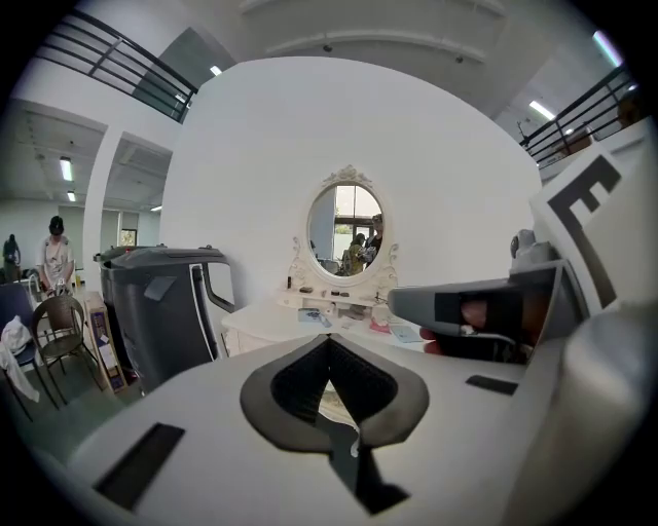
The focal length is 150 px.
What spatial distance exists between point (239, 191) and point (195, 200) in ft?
1.829

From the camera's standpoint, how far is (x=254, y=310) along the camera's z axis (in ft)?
2.476

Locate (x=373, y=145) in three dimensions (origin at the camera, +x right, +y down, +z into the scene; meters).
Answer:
(0.281, -0.711, 0.792)

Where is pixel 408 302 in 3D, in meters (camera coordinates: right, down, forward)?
(0.063, 0.032, 0.111)

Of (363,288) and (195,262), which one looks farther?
(363,288)

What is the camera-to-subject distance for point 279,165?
91.6 cm

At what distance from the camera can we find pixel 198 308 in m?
0.623

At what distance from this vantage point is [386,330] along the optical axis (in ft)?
2.078

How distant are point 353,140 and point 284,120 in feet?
1.851

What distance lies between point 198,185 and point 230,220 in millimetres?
603

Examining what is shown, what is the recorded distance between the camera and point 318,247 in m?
0.932

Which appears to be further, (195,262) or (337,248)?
(337,248)

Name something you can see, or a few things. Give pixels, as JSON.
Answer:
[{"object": "person", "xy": [53, 257]}]

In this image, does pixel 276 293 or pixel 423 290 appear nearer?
pixel 423 290

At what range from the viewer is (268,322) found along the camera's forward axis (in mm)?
664

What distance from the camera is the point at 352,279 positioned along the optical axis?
87.6cm

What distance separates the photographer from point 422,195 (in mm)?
767

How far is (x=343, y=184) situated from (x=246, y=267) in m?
0.848
